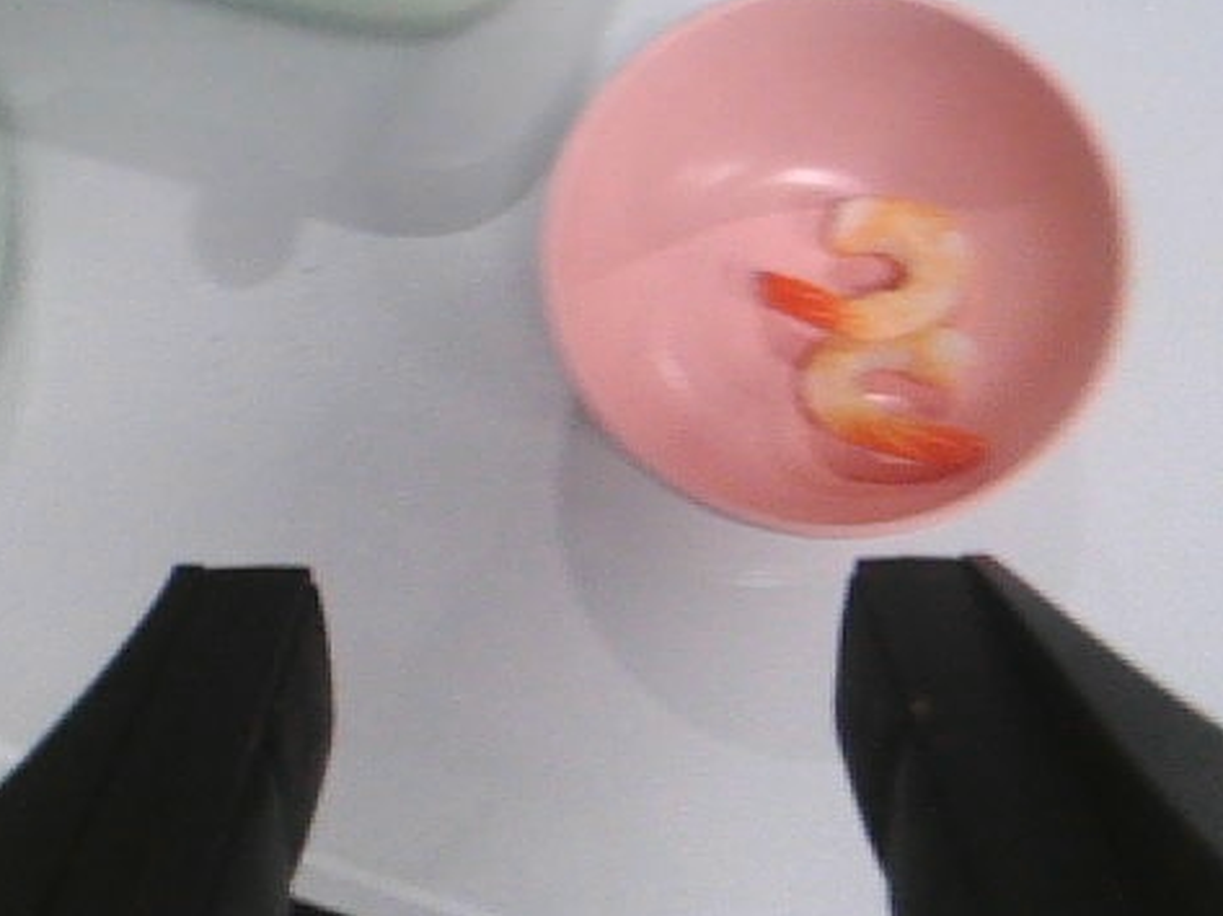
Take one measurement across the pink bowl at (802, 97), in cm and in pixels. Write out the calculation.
Physical size ≈ 13.1 cm
Edges: (636, 60), (1033, 457)
Size in the image = √((1033 − 636)² + (457 − 60)²) = 561 px
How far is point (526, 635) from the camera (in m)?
0.326
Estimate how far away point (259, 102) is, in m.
0.371
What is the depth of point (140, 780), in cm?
8.6
